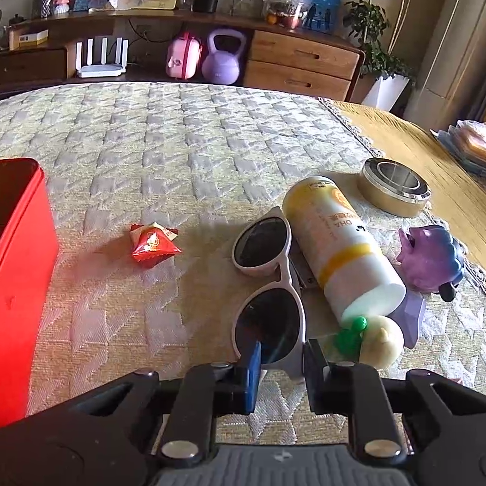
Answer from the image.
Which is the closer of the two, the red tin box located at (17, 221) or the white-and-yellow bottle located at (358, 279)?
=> the red tin box
